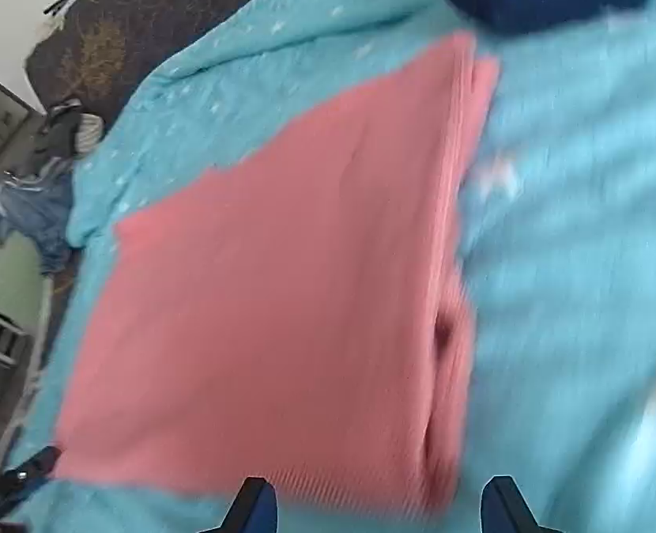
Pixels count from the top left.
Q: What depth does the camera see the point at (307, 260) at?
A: 235 mm
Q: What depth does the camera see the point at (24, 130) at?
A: 3069 mm
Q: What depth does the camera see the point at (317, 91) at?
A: 396 mm
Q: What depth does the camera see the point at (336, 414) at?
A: 167 mm
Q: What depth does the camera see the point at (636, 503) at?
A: 90 mm
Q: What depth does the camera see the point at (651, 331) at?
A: 112 mm
